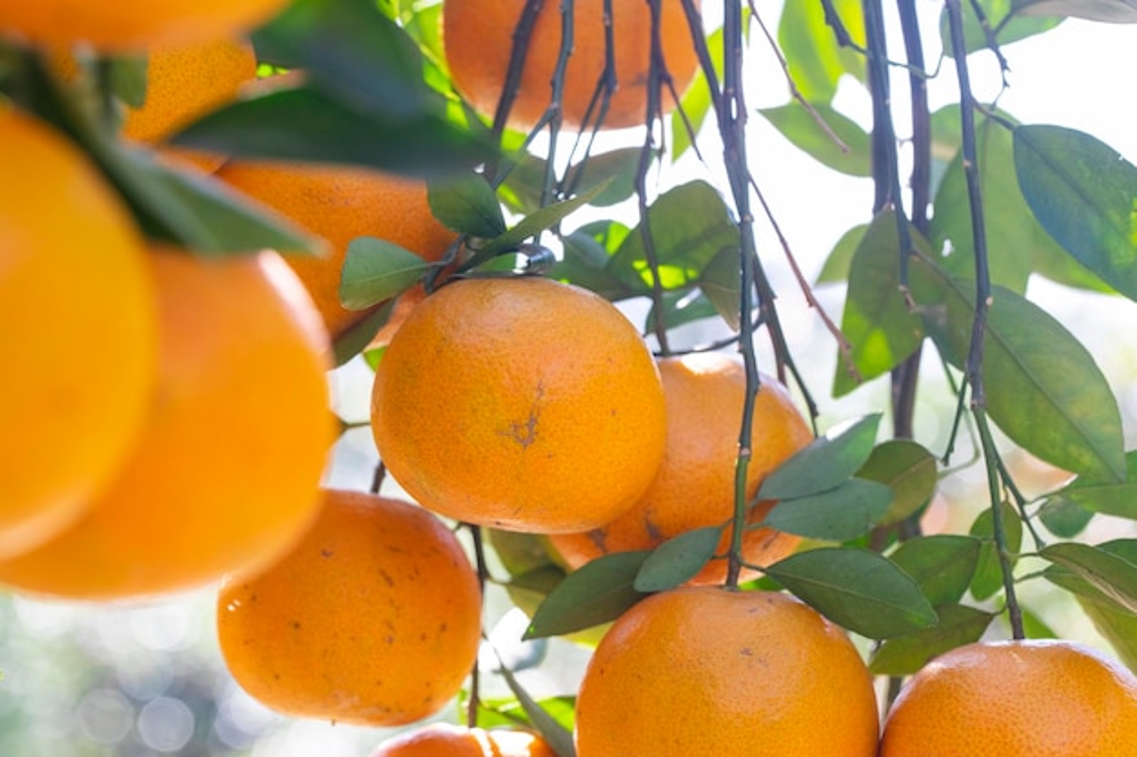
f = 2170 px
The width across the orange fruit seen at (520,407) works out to 0.071 meters.
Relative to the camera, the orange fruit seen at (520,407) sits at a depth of 0.605 meters.
